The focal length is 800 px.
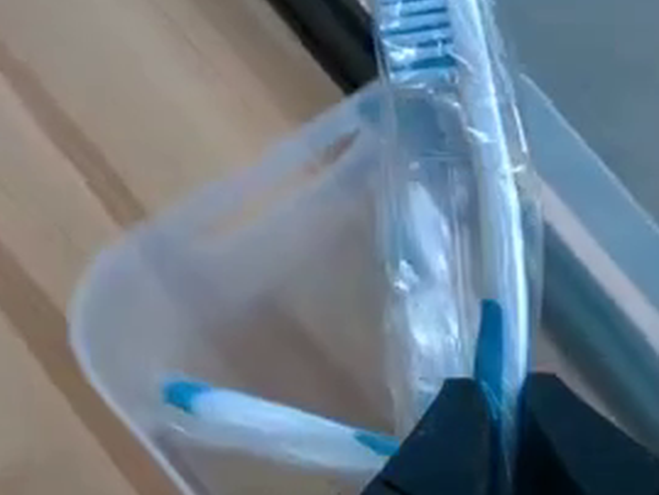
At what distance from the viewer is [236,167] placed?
286 mm

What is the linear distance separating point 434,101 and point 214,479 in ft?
0.525

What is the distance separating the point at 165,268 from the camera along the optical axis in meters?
0.269

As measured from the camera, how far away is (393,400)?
256 millimetres

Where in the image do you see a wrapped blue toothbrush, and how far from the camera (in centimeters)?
(456, 99), 12.4 centimeters

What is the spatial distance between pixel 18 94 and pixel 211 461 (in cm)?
14.1

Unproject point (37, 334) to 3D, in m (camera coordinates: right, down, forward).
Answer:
(-0.088, 0.027, 0.256)

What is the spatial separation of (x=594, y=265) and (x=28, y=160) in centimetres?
19.2

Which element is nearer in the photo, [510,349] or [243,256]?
[510,349]

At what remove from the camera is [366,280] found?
0.276 m

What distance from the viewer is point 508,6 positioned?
143.9 cm

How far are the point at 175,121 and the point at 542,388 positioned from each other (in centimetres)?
21.8

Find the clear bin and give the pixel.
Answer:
[199, 295]

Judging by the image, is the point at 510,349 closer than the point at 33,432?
Yes

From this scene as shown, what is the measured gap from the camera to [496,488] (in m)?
0.076

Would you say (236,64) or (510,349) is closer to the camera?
(510,349)

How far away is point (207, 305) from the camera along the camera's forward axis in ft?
0.873

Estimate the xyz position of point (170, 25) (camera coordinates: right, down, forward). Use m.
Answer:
(-0.057, -0.081, 0.302)

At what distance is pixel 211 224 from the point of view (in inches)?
10.88
